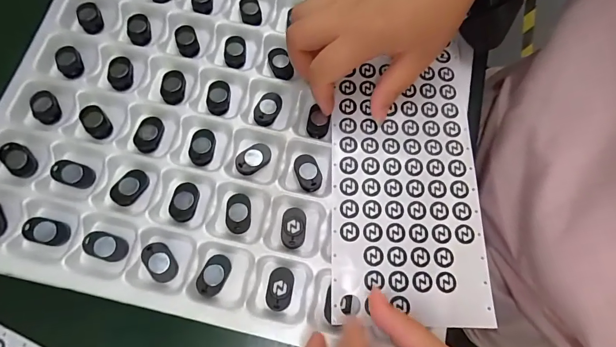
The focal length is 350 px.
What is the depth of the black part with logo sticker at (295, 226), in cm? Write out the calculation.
Edges: (295, 207), (292, 249)
True size ≈ 3.1 cm
Apparent size = √((295 - 292)² + (249 - 207)²) = 42 px
Depth = focal length · true size / apparent size = 350 · 3.1 / 42 = 25.8 cm
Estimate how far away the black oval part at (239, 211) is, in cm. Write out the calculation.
Edges: (239, 193), (238, 234)
True size ≈ 3.1 cm
Apparent size = √((239 - 238)² + (234 - 193)²) = 41 px
Depth = focal length · true size / apparent size = 350 · 3.1 / 41 = 26.5 cm
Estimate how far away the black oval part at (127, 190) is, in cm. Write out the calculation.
Edges: (115, 202), (145, 172)
True size ≈ 3.1 cm
Apparent size = √((145 - 115)² + (202 - 172)²) = 42 px
Depth = focal length · true size / apparent size = 350 · 3.1 / 42 = 25.8 cm
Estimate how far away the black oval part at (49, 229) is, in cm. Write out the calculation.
Edges: (22, 226), (70, 237)
True size ≈ 3.4 cm
Apparent size = √((70 - 22)² + (237 - 226)²) = 49 px
Depth = focal length · true size / apparent size = 350 · 3.4 / 49 = 24.3 cm
